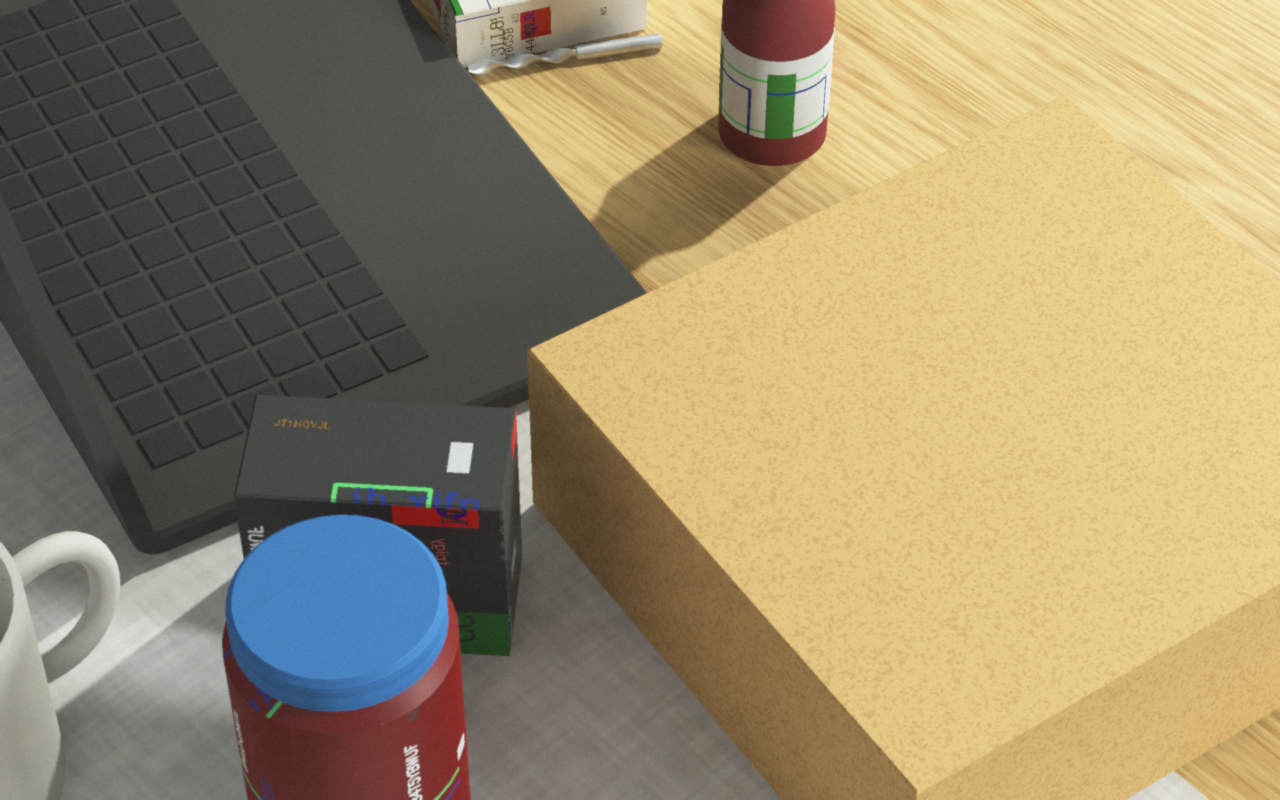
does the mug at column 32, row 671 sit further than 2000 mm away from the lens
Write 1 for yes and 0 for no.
0
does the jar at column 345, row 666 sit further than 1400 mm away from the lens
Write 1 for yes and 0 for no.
0
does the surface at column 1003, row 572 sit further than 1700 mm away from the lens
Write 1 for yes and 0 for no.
0
